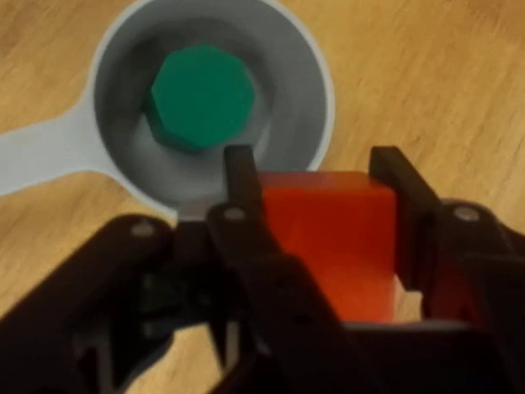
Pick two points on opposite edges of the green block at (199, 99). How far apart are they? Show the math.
True size ≈ 3.7 cm
Endpoints: (154, 80), (247, 121)
Apparent size = √((247 − 154)² + (121 − 80)²) = 102 px
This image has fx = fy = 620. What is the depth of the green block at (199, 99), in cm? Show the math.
Depth = focal length × true size / apparent size = 620 × 3.7 / 102 = 22.5 cm
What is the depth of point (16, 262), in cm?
24.7
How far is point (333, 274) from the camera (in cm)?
14.9
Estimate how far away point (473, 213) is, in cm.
12.7
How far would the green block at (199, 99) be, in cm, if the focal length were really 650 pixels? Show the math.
Depth = focal length × true size / apparent size = 650 × 3.7 / 102 = 23.6 cm
